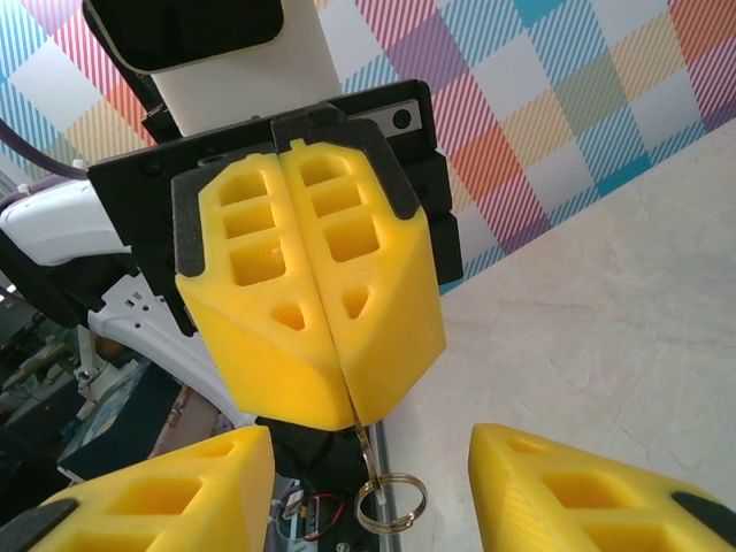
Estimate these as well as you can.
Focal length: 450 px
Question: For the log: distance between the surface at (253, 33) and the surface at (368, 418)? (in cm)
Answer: roughly 9.7 cm

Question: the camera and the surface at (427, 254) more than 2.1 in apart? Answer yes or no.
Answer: Yes.

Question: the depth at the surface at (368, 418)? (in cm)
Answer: 7.6 cm from the camera.

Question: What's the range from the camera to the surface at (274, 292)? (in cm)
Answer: Depth: 7.9 cm.

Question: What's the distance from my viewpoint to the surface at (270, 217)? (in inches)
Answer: The camera is 3.8 in from the surface at (270, 217).

